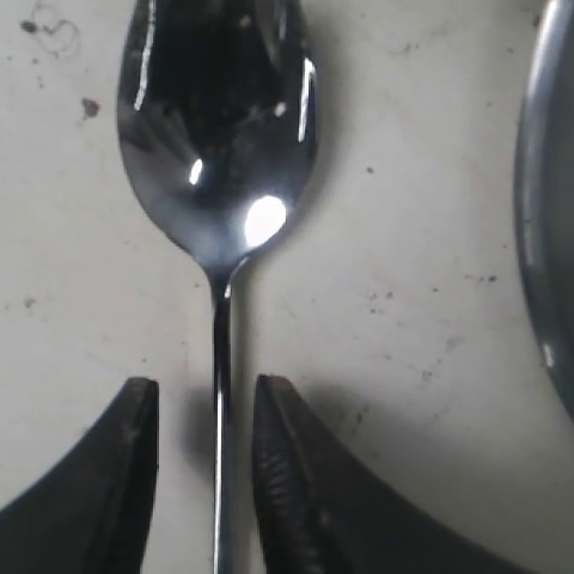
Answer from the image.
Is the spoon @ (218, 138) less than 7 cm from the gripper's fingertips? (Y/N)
Y

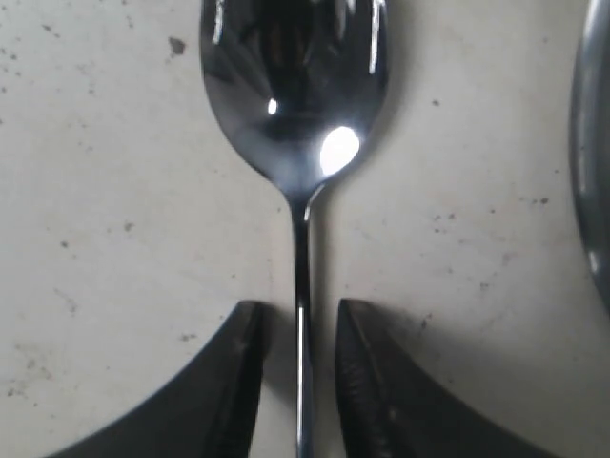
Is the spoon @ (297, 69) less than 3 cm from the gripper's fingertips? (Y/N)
N

